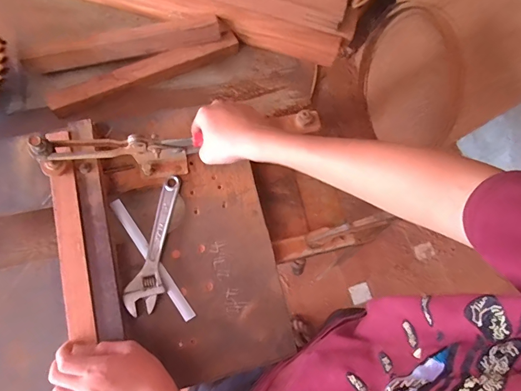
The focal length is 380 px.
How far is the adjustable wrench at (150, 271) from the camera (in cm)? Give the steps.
Opposite edges: (180, 179), (130, 313)
True size parallel to the image plane ≈ 20.0 cm
Size in pixels = √((180 − 130)² + (313 − 179)²) = 143 px
Depth = focal length × true size ÷ size in pixels = 380 × 20.0 ÷ 143 = 53.1 cm
